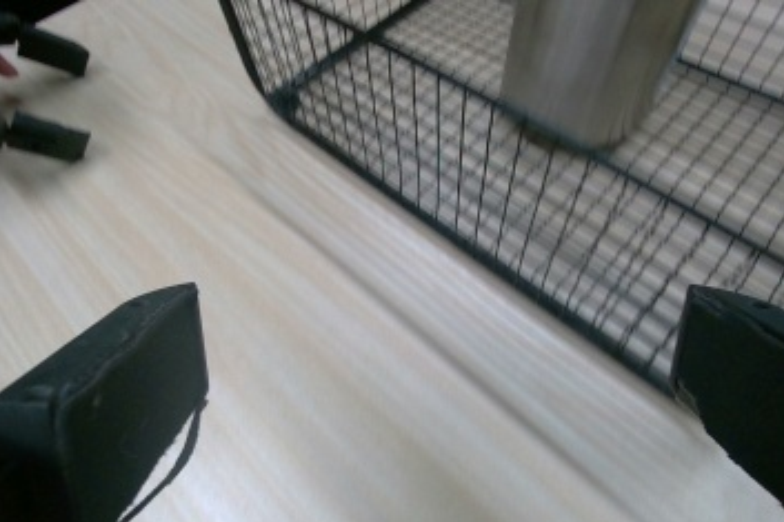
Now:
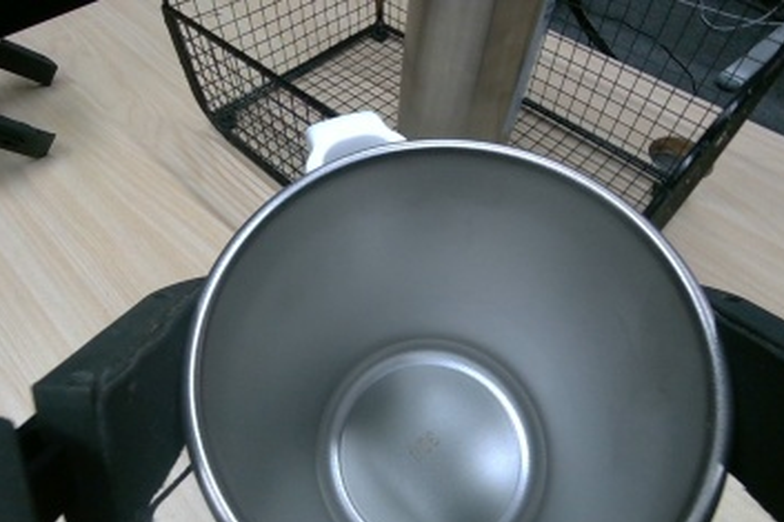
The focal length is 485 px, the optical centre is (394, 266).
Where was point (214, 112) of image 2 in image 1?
[272, 92]
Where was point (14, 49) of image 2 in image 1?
[40, 36]
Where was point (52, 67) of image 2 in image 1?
[83, 54]
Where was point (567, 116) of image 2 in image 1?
[721, 66]
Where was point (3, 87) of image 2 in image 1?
[32, 82]
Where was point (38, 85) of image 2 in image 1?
[71, 77]
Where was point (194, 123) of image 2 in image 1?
[248, 108]
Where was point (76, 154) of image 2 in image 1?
[116, 155]
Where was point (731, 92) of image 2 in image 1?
out of view
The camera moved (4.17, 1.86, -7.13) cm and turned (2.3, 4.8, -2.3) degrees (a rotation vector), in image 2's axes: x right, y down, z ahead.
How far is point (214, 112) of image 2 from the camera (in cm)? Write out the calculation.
Match in image 1: (272, 92)
Lens distortion: small
Without the rotation = (272, 92) rotated by (-2.3, -4.8, 2.3) degrees = (237, 104)
Shift in x = 237 - 214 = 23 px
Pixels from centre = 237 - 394 = -157 px
Depth = (focal length × move right - pixels from centre × move ahead) / shift = (485 × 4.17 - (-157) × (-7.13)) / 23 = (2022.45 - 1119.41) / 23 = 903.04 / 23 = 39.3 cm
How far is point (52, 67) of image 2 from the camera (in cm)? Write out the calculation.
Match in image 1: (83, 54)
Lens distortion: small
Without the rotation = (83, 54) rotated by (-2.3, -4.8, 2.3) degrees = (38, 52)
Shift in y = 52 - 67 = -15 px
Pixels from centre = 52 - 266 = -214 px
Depth = (focal length × move down - pixels from centre × move ahead) / shift = (485 × 1.86 - (-214) × (-7.13)) / (-15) = (902.1 - 1525.82) / (-15) = -623.72 / (-15) = 41.6 cm
